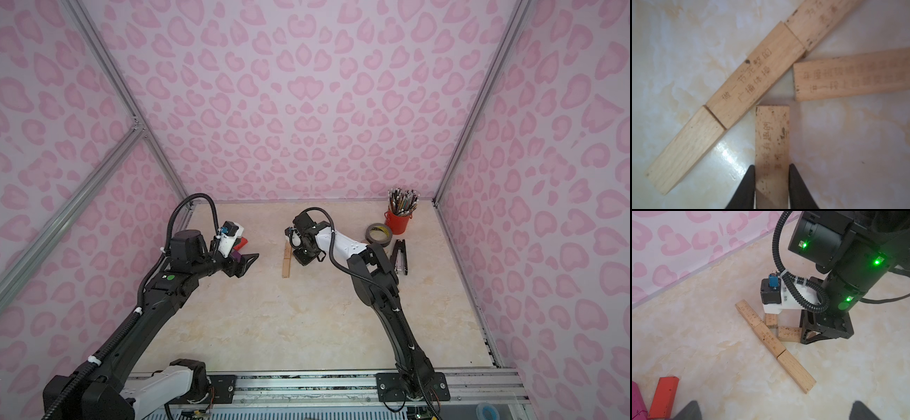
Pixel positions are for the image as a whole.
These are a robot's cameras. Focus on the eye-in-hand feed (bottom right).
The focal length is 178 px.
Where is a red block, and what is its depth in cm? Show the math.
Location: (663, 397)
Edge pixels: (654, 395), (674, 400)
Size in pixels = √((674 − 654)² + (400 − 395)²) = 21 px
Actual size ≈ 3.4 cm
Depth = focal length × actual size ÷ size in pixels = 178 × 3.4 ÷ 21 = 28.8 cm
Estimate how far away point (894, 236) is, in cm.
15.0
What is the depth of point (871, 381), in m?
0.31
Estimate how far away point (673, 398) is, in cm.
30.6
